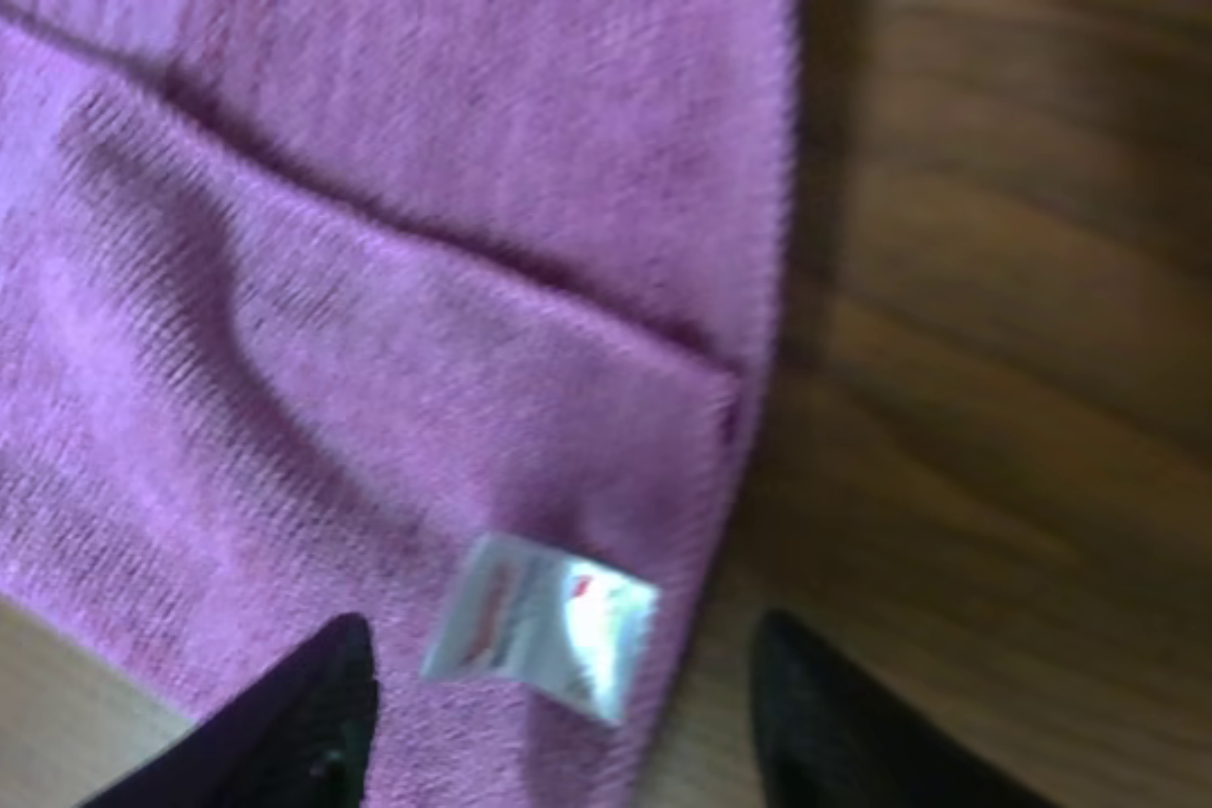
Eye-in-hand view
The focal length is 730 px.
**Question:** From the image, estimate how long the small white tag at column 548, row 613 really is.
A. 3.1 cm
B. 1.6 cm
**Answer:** A

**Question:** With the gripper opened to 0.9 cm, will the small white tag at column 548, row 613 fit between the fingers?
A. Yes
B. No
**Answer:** B

